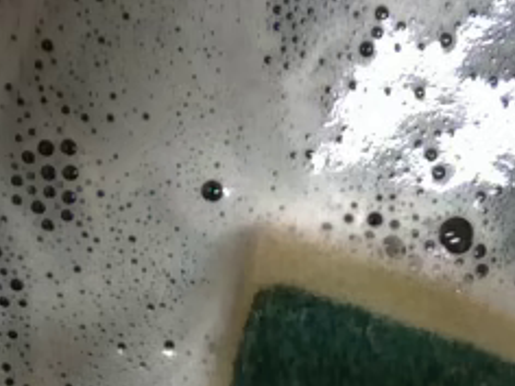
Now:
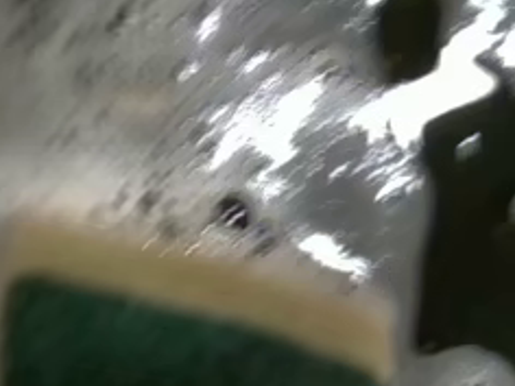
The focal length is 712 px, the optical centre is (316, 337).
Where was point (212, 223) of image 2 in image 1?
[433, 245]
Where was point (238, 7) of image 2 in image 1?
[483, 34]
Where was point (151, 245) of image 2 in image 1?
[375, 263]
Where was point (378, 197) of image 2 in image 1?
out of view
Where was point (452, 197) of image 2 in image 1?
out of view
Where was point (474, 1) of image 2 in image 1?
out of view
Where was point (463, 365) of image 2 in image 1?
out of view
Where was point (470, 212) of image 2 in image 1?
out of view
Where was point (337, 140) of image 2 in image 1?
out of view
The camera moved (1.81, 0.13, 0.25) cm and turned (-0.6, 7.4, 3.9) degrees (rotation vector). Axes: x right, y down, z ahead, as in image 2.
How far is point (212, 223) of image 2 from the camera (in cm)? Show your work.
In image 1: (433, 245)
Lens distortion: small
Without the rotation = (433, 245) rotated by (0.6, -7.4, -3.9) degrees = (334, 234)
Disparity in x = 334 − 212 = 122 px
Pixels from centre = 334 − 316 = 18 px
Depth = (focal length × move right − pixels from centre × move ahead) ÷ disparity = (712 × 1.81 − 18 × 0.25) ÷ 122 = (1288.72 − 4.5) ÷ 122 = 1284.22 ÷ 122 = 10.5 cm
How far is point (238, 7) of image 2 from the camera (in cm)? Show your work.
In image 1: (483, 34)
Lens distortion: small
Without the rotation = (483, 34) rotated by (0.6, -7.4, -3.9) degrees = (368, 24)
Disparity in x = 368 − 238 = 130 px
Pixels from centre = 368 − 316 = 52 px
Depth = (focal length × move right − pixels from centre × move ahead) ÷ disparity = (712 × 1.81 − 52 × 0.25) ÷ 130 = (1288.72 − 13) ÷ 130 = 1275.72 ÷ 130 = 9.8 cm
